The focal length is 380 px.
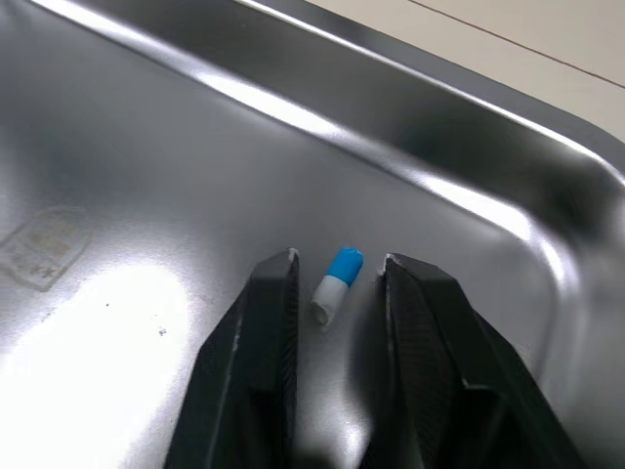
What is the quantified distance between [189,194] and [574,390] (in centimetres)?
11.2

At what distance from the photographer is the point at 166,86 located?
13.4cm

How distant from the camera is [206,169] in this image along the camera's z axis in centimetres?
11.8

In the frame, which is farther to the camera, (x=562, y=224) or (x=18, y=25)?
(x=18, y=25)

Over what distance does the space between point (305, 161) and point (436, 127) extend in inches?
1.67

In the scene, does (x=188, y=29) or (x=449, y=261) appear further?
(x=188, y=29)

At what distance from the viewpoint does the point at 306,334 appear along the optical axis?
0.097 meters

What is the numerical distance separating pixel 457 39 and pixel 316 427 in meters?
0.161

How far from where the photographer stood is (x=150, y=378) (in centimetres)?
8.9

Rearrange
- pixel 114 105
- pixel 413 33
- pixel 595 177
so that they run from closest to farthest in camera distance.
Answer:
pixel 595 177 < pixel 114 105 < pixel 413 33

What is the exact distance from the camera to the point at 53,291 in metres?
0.096

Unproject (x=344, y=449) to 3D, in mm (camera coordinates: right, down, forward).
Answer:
(7, 48, 85)

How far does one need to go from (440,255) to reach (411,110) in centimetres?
4.7

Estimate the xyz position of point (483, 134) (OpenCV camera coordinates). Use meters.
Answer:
(0.052, -0.031, 0.114)

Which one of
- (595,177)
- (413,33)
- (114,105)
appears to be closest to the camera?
(595,177)

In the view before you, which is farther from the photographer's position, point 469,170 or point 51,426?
point 469,170

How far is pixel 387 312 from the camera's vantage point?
0.330ft

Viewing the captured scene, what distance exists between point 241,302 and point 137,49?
11.9cm

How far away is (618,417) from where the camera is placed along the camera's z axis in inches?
3.15

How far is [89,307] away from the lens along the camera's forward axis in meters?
0.095

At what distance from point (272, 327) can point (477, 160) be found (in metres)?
0.086

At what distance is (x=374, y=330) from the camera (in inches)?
3.88

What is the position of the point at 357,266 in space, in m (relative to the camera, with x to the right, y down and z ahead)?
(0.013, 0.008, 0.105)
